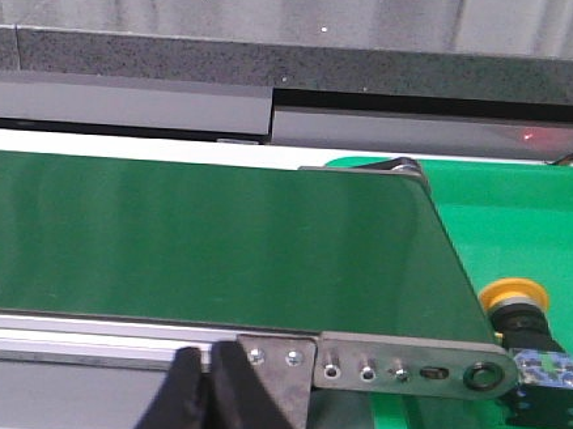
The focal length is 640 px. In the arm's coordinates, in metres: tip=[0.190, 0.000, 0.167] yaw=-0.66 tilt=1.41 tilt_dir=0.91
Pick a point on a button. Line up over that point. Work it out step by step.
Button: pixel (534, 345)
Going straight down, the gripper lands: below the picture
Gap right in the picture ≈ 0.155 m
Gap up in the picture ≈ 0.161 m
Picture right, in the arm's axes = (cos(yaw), sin(yaw)) = (cos(-0.66), sin(-0.66)) = (0.790, -0.613)
Picture up, in the arm's axes = (-sin(yaw), cos(yaw)) = (0.613, 0.790)
Move = gap right × picture right + gap up × picture up = 0.155 × (0.790, -0.613) + 0.161 × (0.613, 0.790) = (0.221, 0.032) m
Goal = tip + move = (0.190, 0.000) + (0.221, 0.032) = (0.411, 0.032) m
Length of the move = √(0.221² + 0.032²) = 0.223 m
Lined up before the move (within 0.02 m)? 0.223 ≥ 0.02, so no
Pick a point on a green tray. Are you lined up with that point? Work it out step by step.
Green tray: pixel (554, 245)
Going straight down, the gripper lands: below the picture
Gap right in the picture ≈ 0.235 m
Gap up in the picture ≈ 0.300 m
Picture right, in the arm's axes = (cos(yaw), sin(yaw)) = (cos(-0.66), sin(-0.66)) = (0.790, -0.613)
Picture up, in the arm's axes = (-sin(yaw), cos(yaw)) = (0.613, 0.790)
Move = gap right × picture right + gap up × picture up = 0.235 × (0.790, -0.613) + 0.300 × (0.613, 0.790) = (0.370, 0.093) m
Goal = tip + move = (0.190, 0.000) + (0.370, 0.093) = (0.560, 0.093) m
Length of the move = √(0.370² + 0.093²) = 0.382 m
Lined up (within 0.02 m)? 0.382 ≥ 0.02, so no
